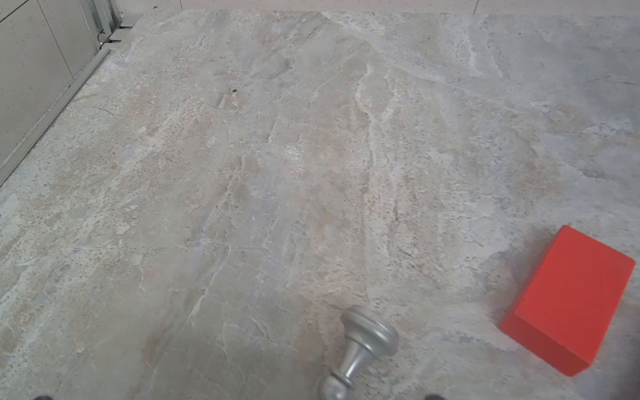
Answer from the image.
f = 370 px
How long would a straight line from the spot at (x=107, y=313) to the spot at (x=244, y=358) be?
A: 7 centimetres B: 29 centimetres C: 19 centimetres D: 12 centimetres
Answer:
A: 7 centimetres
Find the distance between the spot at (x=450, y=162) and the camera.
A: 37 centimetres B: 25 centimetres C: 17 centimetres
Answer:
B: 25 centimetres
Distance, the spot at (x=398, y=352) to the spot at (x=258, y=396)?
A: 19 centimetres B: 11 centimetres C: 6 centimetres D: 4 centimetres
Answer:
C: 6 centimetres
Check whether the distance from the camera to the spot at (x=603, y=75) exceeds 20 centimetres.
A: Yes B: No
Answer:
A: Yes
